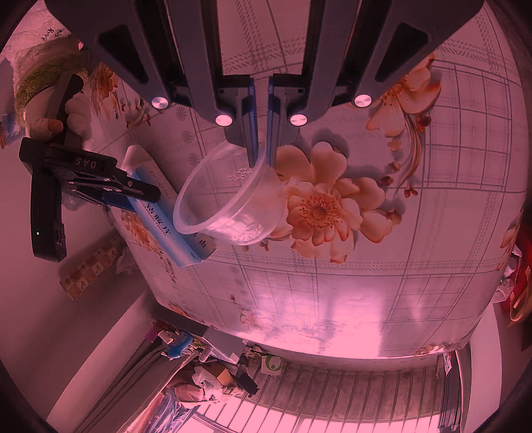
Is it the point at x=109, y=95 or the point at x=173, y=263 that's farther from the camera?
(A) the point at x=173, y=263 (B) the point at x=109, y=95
A

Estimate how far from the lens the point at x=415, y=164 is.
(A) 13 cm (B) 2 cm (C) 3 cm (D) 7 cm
A

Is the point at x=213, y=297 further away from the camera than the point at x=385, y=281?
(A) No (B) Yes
B

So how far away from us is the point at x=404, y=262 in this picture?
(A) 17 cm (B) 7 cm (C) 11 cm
A

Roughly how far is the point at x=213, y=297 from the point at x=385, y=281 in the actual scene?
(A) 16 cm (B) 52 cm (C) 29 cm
C

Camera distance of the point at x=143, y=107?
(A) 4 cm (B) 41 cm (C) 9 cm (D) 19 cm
D

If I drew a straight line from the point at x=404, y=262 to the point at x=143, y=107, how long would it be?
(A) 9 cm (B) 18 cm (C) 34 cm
C

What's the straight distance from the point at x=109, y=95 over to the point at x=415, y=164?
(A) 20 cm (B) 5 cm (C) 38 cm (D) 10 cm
C

